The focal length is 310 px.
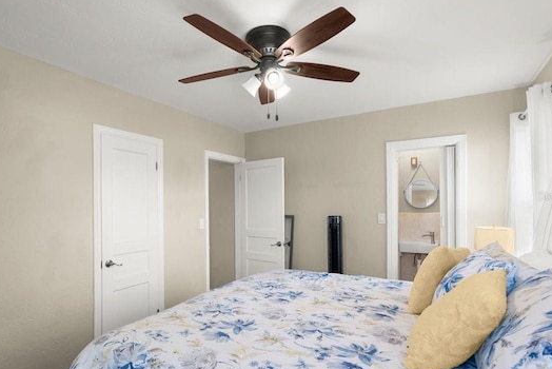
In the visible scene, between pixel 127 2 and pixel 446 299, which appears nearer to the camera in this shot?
pixel 446 299

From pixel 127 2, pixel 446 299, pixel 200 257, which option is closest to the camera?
pixel 446 299

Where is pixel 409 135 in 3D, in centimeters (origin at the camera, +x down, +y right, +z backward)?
(-54, 147, -364)

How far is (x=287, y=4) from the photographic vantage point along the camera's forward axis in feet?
5.75

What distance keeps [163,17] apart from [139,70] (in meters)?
0.82

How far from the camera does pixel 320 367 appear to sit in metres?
1.19

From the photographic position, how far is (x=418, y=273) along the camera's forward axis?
1.89m

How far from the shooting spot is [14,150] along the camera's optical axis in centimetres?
210

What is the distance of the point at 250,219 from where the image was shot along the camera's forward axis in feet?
14.2

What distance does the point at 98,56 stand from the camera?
2.26 metres

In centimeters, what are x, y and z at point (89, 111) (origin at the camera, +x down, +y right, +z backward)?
(-62, -161, -262)

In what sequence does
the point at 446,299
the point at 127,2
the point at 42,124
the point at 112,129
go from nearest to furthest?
the point at 446,299
the point at 127,2
the point at 42,124
the point at 112,129

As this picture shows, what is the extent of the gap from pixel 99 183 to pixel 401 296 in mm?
2537

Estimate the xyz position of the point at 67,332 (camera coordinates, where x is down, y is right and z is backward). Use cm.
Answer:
(117, -164, -233)

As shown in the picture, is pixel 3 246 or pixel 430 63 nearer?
pixel 3 246

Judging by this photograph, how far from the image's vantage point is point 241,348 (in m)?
1.33

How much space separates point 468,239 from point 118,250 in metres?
3.44

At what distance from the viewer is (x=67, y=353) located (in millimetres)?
2317

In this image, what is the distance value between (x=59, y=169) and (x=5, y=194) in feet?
1.35

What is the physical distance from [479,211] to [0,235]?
4.11m

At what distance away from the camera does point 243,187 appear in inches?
174

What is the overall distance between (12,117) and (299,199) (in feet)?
10.3
